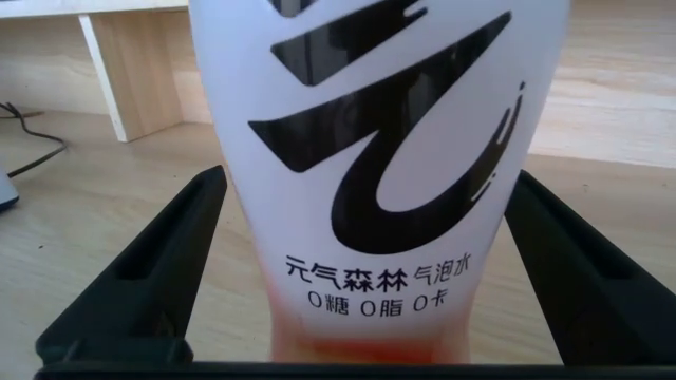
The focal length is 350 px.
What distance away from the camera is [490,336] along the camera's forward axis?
17.8 cm

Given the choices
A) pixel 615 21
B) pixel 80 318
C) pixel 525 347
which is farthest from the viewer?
pixel 615 21

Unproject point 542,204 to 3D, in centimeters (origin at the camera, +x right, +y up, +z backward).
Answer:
(5.7, -0.3, -9.8)

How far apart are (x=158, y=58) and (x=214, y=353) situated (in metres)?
0.472

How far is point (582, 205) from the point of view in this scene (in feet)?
0.927

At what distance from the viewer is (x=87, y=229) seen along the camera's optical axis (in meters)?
0.279

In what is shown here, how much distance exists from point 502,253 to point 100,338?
0.229 meters

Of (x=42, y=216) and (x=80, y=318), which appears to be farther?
(x=42, y=216)

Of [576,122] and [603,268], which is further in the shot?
[576,122]

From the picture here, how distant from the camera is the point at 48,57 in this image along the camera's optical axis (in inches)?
23.81

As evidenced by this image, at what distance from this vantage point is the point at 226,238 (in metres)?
0.260

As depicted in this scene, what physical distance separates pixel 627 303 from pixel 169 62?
23.04 inches

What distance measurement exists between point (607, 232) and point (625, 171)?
0.122m

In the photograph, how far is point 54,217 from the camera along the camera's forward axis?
0.979ft

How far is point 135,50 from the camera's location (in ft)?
1.528

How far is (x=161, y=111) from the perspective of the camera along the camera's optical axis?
51.7 cm

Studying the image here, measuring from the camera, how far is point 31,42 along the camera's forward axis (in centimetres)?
60.4

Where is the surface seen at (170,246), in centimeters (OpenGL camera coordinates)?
(-4.1, -1.3, -8.4)

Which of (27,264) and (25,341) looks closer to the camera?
(25,341)

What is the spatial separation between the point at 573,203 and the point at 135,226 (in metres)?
0.360

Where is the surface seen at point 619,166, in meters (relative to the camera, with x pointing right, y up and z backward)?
(0.274, 0.026, -0.339)

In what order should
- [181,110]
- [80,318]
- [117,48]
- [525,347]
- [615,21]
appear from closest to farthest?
[80,318] < [525,347] < [615,21] < [117,48] < [181,110]

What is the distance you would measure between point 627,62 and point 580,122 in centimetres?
6.0
